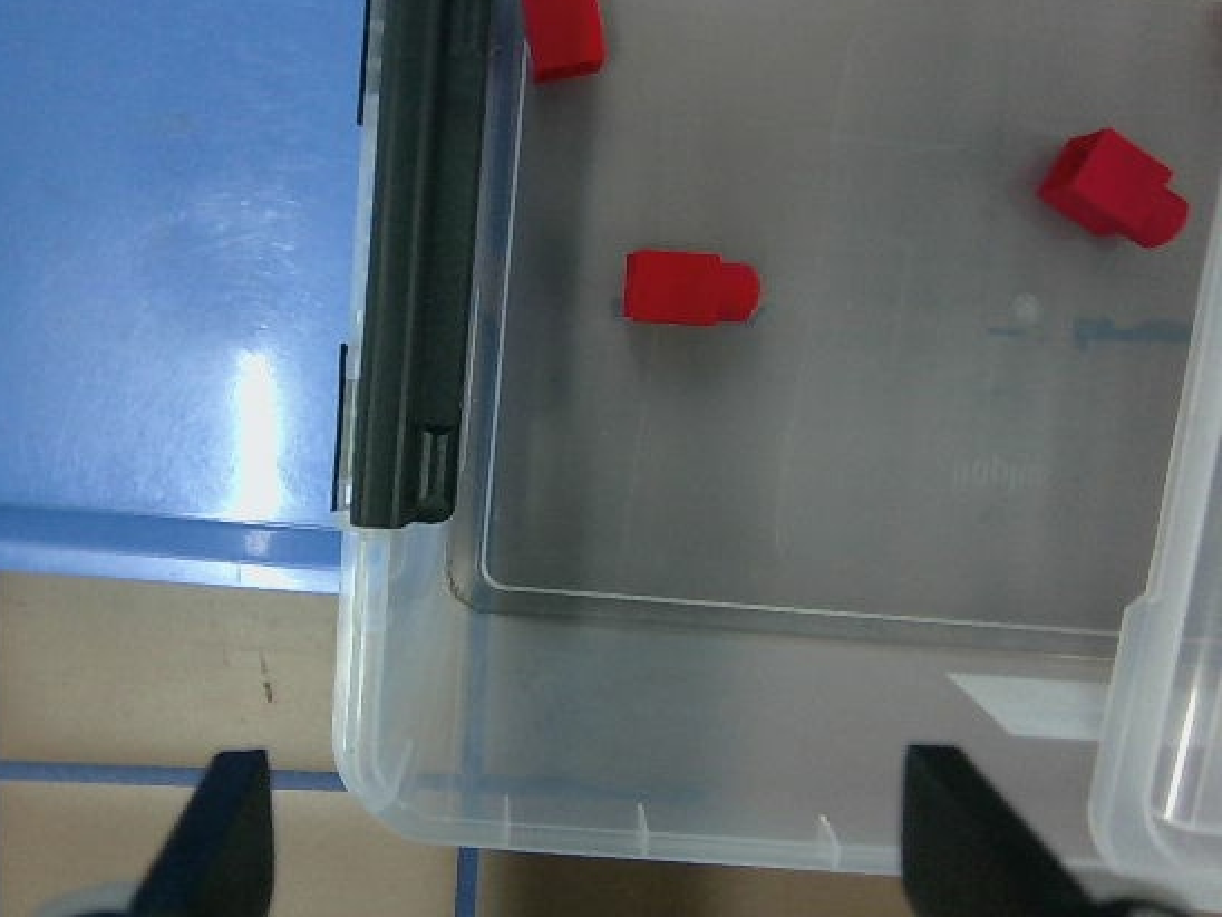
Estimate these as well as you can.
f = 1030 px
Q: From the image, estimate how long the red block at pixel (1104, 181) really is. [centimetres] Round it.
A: 6
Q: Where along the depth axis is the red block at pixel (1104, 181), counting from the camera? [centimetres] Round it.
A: 46
